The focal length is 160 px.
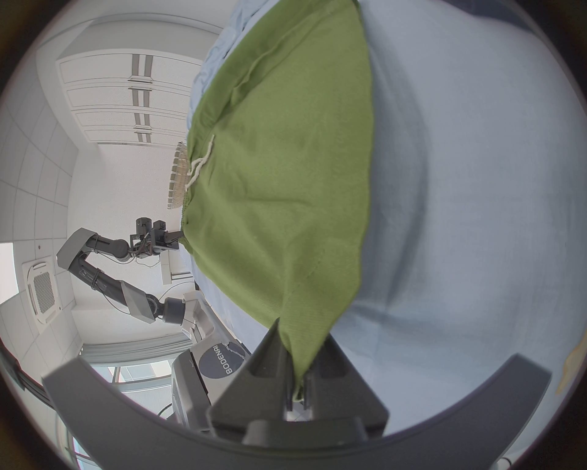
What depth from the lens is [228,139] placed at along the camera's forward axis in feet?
0.589

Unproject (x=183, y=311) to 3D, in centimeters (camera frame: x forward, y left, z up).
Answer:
(39.8, 33.5, -23.3)

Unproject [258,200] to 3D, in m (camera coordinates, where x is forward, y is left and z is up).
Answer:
(0.128, 0.029, 0.029)

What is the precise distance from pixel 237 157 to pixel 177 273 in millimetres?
3815

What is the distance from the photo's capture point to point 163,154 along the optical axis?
191.6cm

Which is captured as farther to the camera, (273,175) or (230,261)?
(230,261)

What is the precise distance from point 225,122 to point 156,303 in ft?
1.642

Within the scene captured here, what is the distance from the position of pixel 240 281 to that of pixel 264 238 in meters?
0.046

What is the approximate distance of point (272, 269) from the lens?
113 mm

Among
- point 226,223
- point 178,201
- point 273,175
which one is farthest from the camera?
point 178,201

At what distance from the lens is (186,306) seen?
405mm

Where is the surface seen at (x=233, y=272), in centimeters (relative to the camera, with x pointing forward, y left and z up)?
(14.2, 5.6, -3.4)

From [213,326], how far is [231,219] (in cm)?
26.9

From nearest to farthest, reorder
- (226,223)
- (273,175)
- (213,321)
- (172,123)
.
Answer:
(273,175)
(226,223)
(213,321)
(172,123)

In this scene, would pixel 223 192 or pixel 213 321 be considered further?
pixel 213 321

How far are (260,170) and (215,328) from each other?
31.5cm

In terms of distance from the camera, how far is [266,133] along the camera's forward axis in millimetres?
125

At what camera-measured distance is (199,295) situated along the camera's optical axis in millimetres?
446

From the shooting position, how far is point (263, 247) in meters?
0.117

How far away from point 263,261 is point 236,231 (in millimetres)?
52

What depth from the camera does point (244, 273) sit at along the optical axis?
5.25 inches

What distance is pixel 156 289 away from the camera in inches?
104.31

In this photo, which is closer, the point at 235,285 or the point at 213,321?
the point at 235,285
